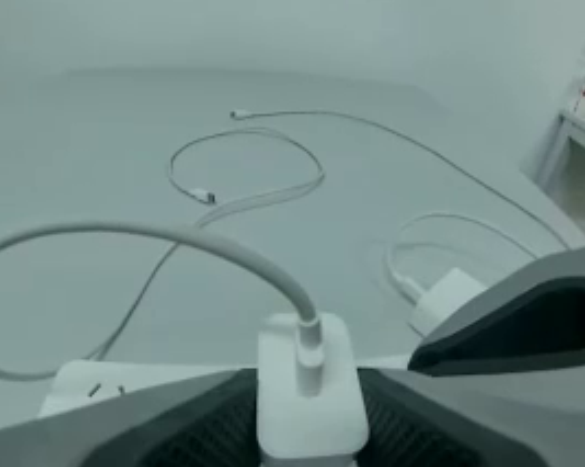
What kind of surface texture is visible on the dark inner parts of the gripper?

The dark inner parts of the gripper have a ridged, grid-like texture.

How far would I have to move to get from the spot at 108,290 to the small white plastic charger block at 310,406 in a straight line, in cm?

Roughly 18 centimetres in a straight line.

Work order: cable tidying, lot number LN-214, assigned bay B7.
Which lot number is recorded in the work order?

LN-214

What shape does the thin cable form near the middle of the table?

The thin cable curves into a rounded loop.

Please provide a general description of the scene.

A gripper at the bottom of the view is positioned around a white charger block with a thick cable plugged into it. Several thin, pale cables lie loosely on a light-coloured tabletop, and another white block rests on the right. A white object with slots, resembling a power strip, is partly visible at the lower left.

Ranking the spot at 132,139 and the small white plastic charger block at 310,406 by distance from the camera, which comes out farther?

That would be the spot at 132,139.

